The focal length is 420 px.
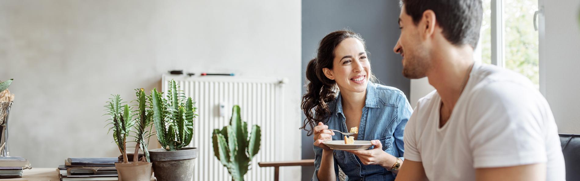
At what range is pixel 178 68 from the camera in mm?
3039

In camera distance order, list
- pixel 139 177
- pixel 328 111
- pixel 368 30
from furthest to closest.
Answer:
1. pixel 368 30
2. pixel 328 111
3. pixel 139 177

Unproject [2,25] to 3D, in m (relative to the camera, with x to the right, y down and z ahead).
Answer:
(-1.94, -0.44, 2.82)

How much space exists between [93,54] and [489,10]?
274 cm

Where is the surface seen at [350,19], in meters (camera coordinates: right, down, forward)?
(0.49, -0.57, 3.38)

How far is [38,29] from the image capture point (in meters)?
2.86

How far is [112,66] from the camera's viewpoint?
2.95m

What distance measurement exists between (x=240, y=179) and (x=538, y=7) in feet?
7.28

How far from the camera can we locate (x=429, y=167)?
1.08m

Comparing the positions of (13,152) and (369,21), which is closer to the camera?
(13,152)

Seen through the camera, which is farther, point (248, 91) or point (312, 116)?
point (248, 91)

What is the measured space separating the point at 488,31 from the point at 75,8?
2845 millimetres

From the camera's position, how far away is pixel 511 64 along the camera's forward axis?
8.63ft

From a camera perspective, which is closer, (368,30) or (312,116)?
(312,116)

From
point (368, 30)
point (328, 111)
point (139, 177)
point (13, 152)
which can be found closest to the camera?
point (139, 177)

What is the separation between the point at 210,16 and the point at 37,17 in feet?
3.83

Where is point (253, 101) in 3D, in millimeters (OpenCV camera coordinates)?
(-271, 78, 3104)

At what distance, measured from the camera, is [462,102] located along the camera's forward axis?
92 centimetres

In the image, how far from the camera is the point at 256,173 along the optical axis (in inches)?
123

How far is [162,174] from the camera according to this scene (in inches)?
50.0

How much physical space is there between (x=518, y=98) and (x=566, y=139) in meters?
0.70

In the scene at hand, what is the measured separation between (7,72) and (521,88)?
3.10 m

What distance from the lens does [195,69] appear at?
306cm
